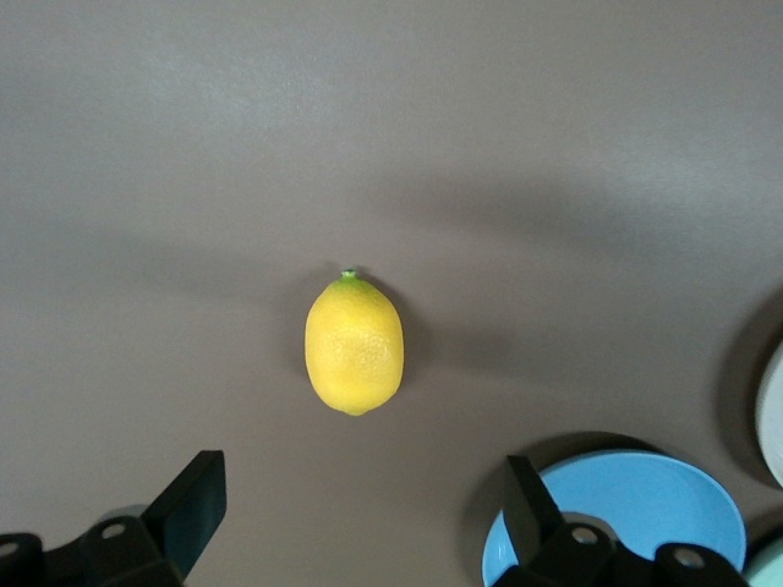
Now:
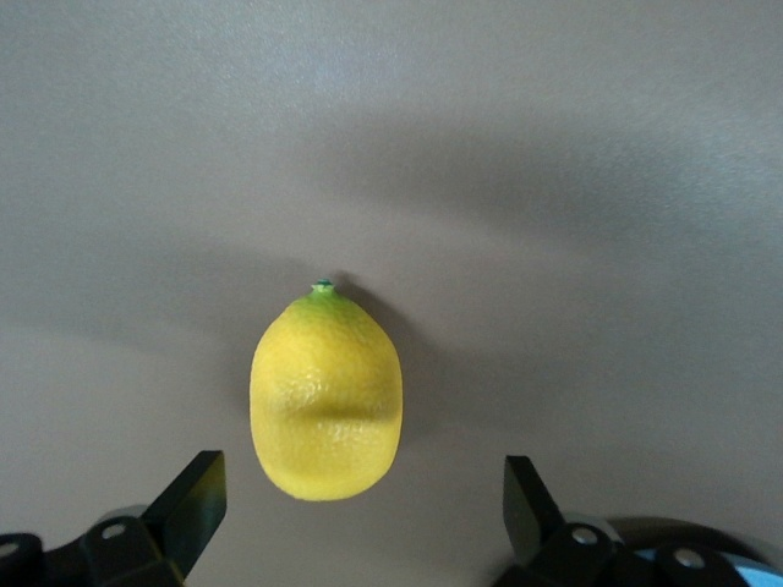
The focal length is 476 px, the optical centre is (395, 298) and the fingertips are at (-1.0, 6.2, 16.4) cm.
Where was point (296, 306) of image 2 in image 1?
[333, 284]
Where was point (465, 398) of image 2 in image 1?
[449, 348]
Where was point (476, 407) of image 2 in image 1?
[457, 355]
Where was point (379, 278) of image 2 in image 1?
[387, 269]
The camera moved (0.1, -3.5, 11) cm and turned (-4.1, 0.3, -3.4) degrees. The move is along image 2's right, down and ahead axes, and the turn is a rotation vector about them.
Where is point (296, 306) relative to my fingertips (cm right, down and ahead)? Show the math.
Same point in image 1: (333, 284)
Lens distortion: small
Without the rotation = (333, 284) rotated by (4.1, -0.3, 3.4) degrees = (332, 246)
Shift in y = 246 − 306 = -60 px
Pixels from centre = 246 − 298 = -52 px
Depth = (focal length × move down − pixels from centre × move ahead) ÷ shift = (476 × (-3.5) − (-52) × 11) ÷ (-60) = (-1666 − (-572)) ÷ (-60) = -1094 ÷ (-60) = 18.2 cm
Right of the camera = (x − centre x) × depth ÷ focal length = (296 − 395) × 18.2 ÷ 476 = -3.8 cm
Down from the camera = (y − centre y) × depth ÷ focal length = (306 − 298) × 18.2 ÷ 476 = 0.3 cm
Offset = (right, down, depth) − fingertips = (-3.8, 0.3, 18.2) − (-1.0, 6.2, 16.4) = (-2.8, -5.9, 1.8) cm
Is that point where the fingertips would close? no
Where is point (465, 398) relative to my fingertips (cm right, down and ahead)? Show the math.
Same point in image 1: (449, 348)
Lens distortion: small
Without the rotation = (449, 348) rotated by (4.1, -0.3, 3.4) degrees = (444, 317)
Shift in y = 317 − 398 = -81 px
Pixels from centre = 317 − 298 = 19 px
Depth = (focal length × move down − pixels from centre × move ahead) ÷ shift = (476 × (-3.5) − 19 × 11) ÷ (-81) = (-1666 − 209) ÷ (-81) = -1875 ÷ (-81) = 23.1 cm
Right of the camera = (x − centre x) × depth ÷ focal length = (465 − 395) × 23.1 ÷ 476 = 3.4 cm
Down from the camera = (y − centre y) × depth ÷ focal length = (398 − 298) × 23.1 ÷ 476 = 4.9 cm
Offset = (right, down, depth) − fingertips = (3.4, 4.9, 23.1) − (-1.0, 6.2, 16.4) = (4.4, -1.3, 6.7) cm
Is that point where the fingertips would close? no
